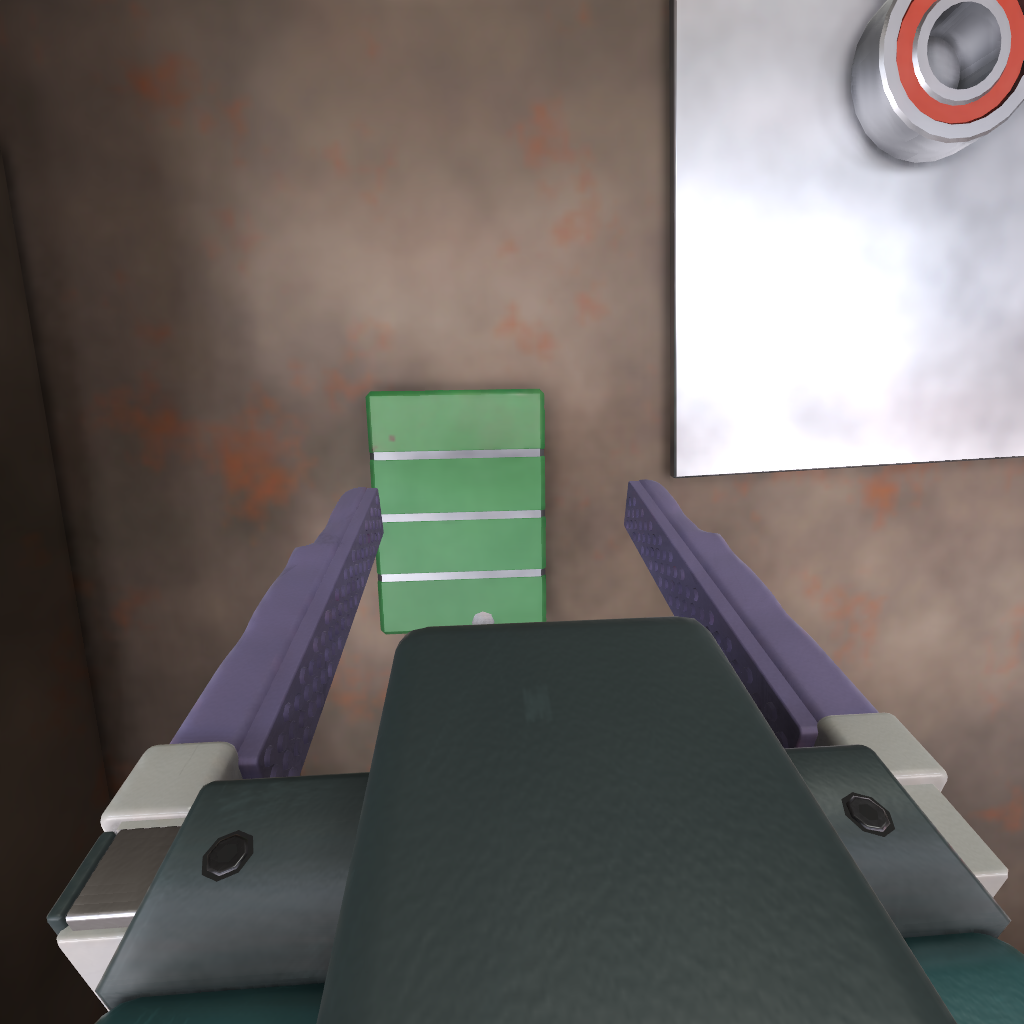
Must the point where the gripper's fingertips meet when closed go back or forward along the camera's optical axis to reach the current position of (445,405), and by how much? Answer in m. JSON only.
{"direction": "forward", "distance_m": 0.031}

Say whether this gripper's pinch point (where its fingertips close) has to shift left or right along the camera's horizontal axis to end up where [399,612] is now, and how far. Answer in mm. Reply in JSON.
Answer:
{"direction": "left", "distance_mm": 45}

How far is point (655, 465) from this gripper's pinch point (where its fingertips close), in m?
0.086

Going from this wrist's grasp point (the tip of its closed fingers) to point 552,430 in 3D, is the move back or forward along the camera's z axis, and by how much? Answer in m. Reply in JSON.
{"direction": "forward", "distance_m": 0.049}

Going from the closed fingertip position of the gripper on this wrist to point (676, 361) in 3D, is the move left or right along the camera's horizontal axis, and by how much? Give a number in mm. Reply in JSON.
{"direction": "right", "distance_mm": 70}

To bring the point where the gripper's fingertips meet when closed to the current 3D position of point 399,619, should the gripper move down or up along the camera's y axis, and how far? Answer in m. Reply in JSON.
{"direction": "down", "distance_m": 0.047}

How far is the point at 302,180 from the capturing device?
19.6 cm

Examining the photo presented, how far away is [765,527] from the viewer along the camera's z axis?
0.230m

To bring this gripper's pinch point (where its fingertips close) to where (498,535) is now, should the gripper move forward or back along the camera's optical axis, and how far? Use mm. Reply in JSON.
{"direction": "forward", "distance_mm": 40}

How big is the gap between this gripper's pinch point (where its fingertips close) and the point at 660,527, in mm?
53

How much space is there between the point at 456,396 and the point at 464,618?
0.091 m

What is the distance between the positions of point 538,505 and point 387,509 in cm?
6.1

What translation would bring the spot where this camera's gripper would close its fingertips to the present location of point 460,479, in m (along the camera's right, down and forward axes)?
(-0.018, -0.011, 0.036)

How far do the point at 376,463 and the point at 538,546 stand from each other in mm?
73

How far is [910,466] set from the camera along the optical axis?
0.229m

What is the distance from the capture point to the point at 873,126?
0.194 meters

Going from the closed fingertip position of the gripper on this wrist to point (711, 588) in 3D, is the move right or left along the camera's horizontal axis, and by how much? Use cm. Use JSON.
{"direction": "right", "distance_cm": 4.6}

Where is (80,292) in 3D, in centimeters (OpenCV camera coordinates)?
(-16.8, -8.6, 19.8)

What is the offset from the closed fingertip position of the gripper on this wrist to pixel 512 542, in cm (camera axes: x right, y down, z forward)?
(0.3, 1.4, 4.1)

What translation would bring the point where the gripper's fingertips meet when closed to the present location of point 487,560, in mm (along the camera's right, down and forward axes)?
(-8, 22, 42)
